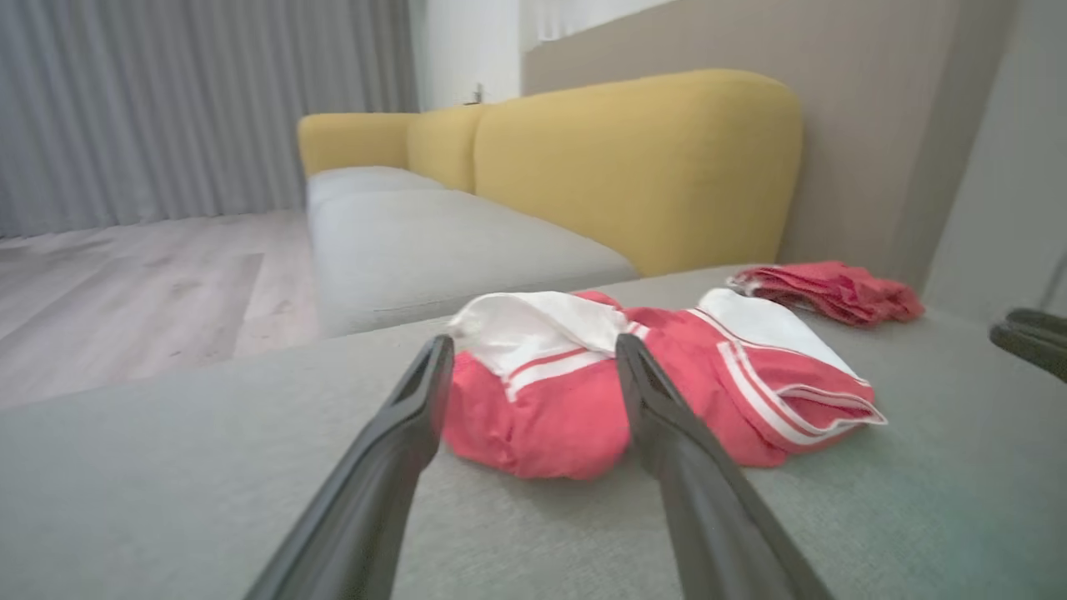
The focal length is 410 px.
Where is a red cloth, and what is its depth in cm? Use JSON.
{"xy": [831, 288], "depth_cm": 40.0}
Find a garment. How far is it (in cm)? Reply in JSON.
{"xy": [535, 419], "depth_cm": 20.9}
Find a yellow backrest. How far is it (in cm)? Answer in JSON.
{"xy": [443, 127], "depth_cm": 182.9}
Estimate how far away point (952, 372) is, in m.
0.344
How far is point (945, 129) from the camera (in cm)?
66.7
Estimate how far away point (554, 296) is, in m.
0.270
